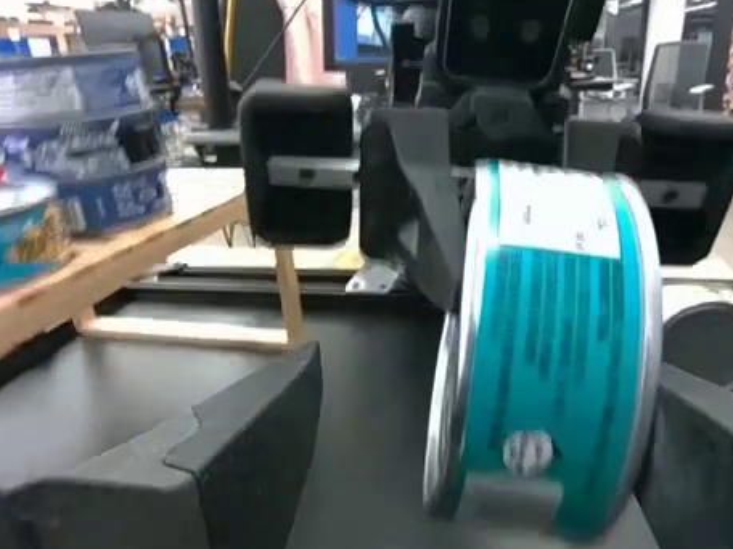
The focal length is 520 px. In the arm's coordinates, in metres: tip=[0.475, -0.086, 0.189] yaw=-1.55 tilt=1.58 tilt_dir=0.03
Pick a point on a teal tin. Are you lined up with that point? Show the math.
Teal tin: pixel (547, 358)
Going straight down, the gripper lands at: (462, 365)
Gap right in the picture ≈ 0.010 m
Gap up in the picture ≈ -0.025 m
Picture right, in the arm's axes = (cos(yaw), sin(yaw)) = (cos(-1.55), sin(-1.55)) = (0.021, -1.000)
Picture up, in the arm's axes = (-sin(yaw), cos(yaw)) = (1.000, 0.021)
Move = gap right × picture right + gap up × picture up = 0.010 × (0.021, -1.000) + (-0.025) × (1.000, 0.021) = (-0.025, -0.011) m
Target = tip + move = (0.475, -0.086) + (-0.025, -0.011) = (0.450, -0.097) m
Distance to move = √((-0.025)² + (-0.011)²) = 0.027 m
Lined up (within 0.02 m)? 0.027 ≥ 0.02, so no
